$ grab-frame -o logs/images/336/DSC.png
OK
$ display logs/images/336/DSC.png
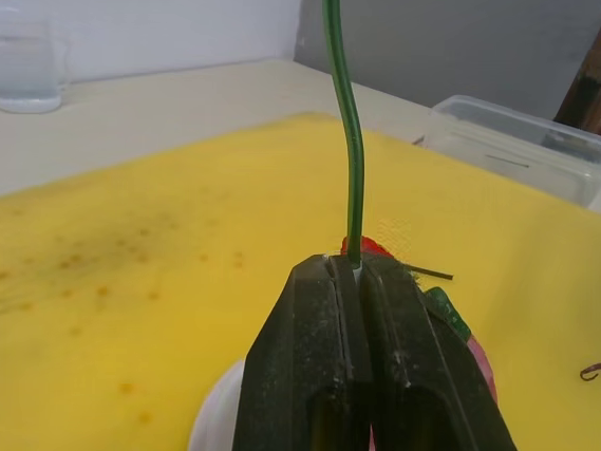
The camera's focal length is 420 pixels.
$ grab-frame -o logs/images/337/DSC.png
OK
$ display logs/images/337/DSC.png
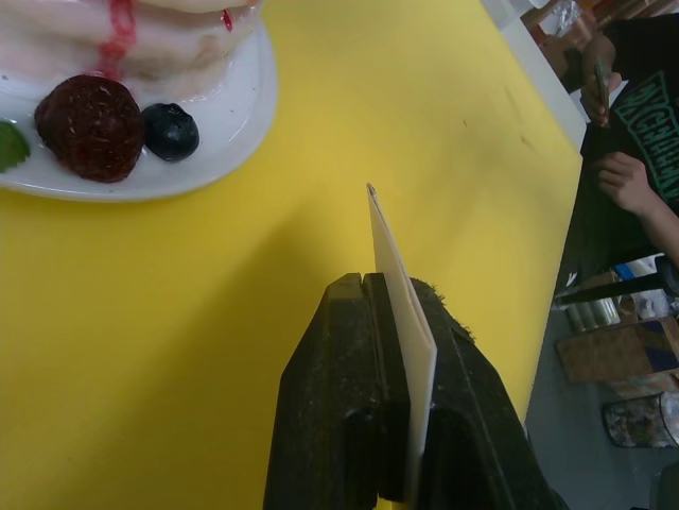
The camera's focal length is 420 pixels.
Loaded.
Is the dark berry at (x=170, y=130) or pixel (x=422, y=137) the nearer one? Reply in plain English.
Closer: the dark berry at (x=170, y=130)

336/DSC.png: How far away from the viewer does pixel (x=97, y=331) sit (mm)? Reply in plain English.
219 mm, roughly.

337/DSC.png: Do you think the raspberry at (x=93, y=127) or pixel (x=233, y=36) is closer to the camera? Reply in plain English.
The raspberry at (x=93, y=127) is closest.

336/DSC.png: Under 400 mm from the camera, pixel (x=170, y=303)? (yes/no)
Yes

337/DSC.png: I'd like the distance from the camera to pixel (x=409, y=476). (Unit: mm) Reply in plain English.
Around 61 mm.

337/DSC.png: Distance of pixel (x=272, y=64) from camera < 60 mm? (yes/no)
No

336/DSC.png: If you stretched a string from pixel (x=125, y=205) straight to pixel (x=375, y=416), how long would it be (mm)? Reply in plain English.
Approximately 297 mm.

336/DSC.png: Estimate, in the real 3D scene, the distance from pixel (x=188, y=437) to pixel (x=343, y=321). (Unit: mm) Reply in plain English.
Approximately 144 mm.

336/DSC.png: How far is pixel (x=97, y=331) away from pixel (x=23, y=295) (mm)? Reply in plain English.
The distance is about 53 mm.

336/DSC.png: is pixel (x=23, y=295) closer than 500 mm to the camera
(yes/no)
Yes

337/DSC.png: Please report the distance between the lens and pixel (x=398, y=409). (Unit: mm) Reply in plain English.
The depth is 59 mm.

